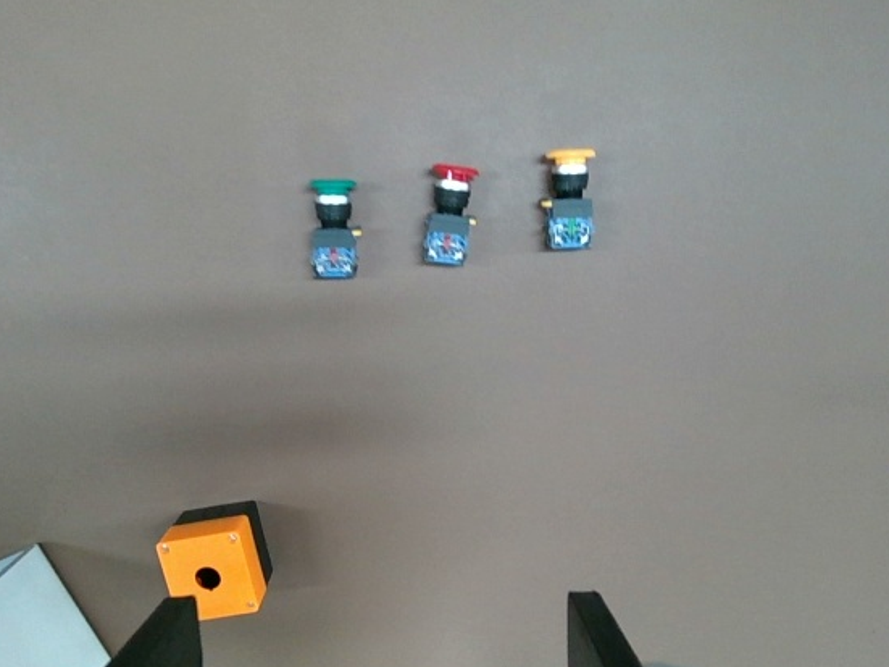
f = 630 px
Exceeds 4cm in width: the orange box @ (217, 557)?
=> Yes.
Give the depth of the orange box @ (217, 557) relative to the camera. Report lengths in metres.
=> 0.525m.
